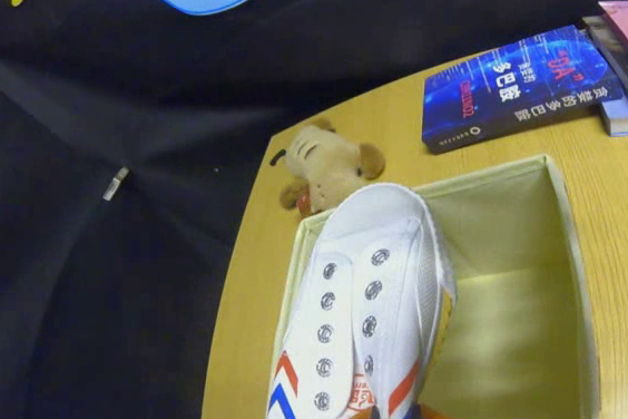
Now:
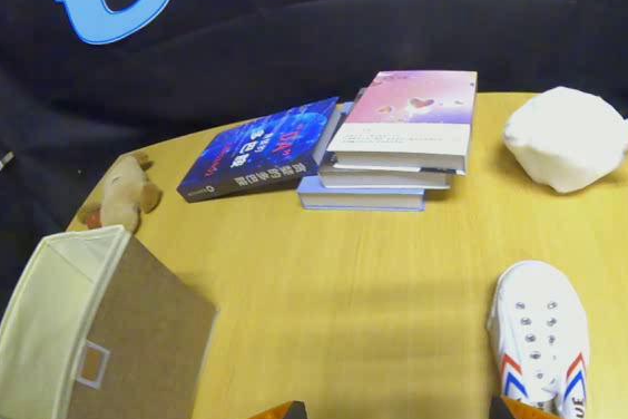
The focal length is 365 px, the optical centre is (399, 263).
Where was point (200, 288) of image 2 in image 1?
hidden
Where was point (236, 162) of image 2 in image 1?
[506, 95]
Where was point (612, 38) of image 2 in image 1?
out of view
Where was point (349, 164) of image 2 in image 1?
out of view
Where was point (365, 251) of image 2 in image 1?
out of view
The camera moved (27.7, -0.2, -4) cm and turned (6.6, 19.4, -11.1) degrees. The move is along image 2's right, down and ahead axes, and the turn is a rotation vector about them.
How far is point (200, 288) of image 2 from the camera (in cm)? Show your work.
Match in image 1: hidden, so can't triangulate
Estimated depth ≈ 42.5 cm
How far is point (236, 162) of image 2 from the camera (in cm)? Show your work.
Match in image 1: (506, 95)
Lens distortion: too large to triangulate
Estimated depth ≈ 49.3 cm
